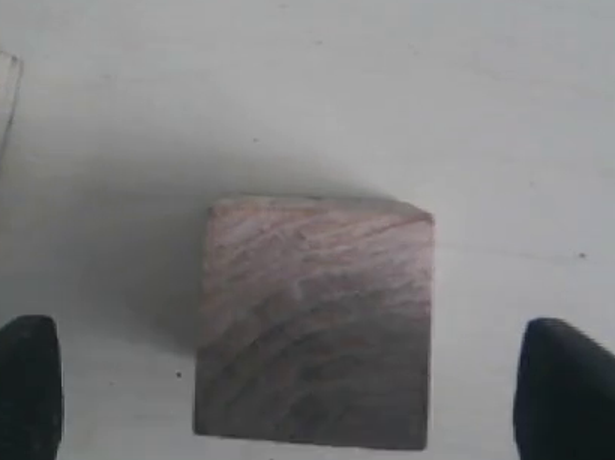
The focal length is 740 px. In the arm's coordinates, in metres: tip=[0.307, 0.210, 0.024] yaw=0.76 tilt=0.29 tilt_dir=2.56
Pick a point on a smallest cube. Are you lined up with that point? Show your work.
Smallest cube: pixel (315, 321)
Where the gripper would land: (296, 374)
Gap right in the image ≈ 0.003 m
Gap up in the image ≈ 0.009 m
Image right, in the arm's axes = (cos(yaw), sin(yaw)) = (cos(0.76), sin(0.76)) = (0.725, 0.689)
Image up, in the arm's axes = (-sin(yaw), cos(yaw)) = (-0.689, 0.725)
Move = gap right · image right + gap up · image up = 0.003 · (0.725, 0.689) + 0.009 · (-0.689, 0.725) = (-0.004, 0.009) m
New position = tip + move = (0.307, 0.210) + (-0.004, 0.009) = (0.303, 0.219) m
Length of the move = √((-0.004)² + 0.009²) = 0.010 m
Lined up (within 0.02 m)? 0.010 < 0.02, so yes
